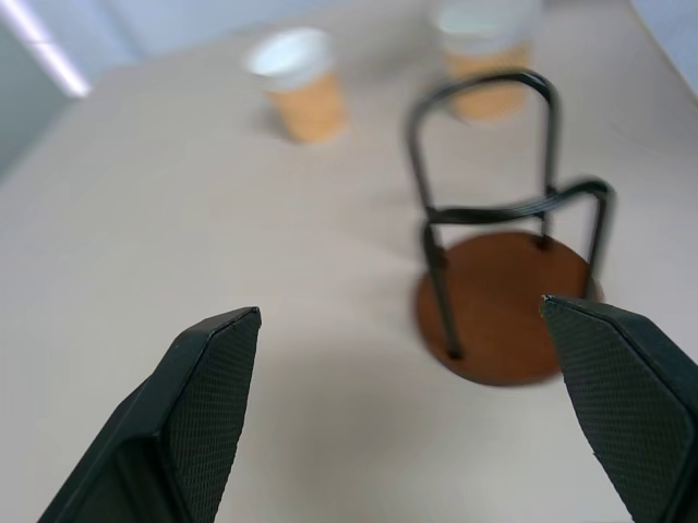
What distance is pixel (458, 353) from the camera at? ~22.9 cm
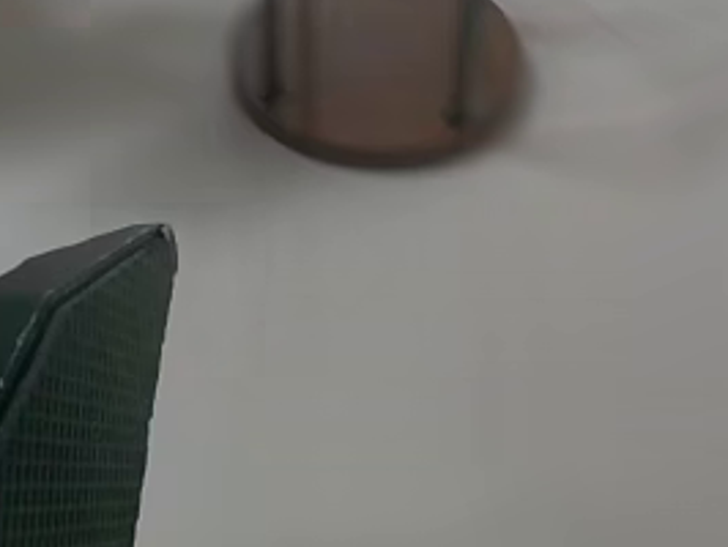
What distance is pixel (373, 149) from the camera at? ~35.3 cm
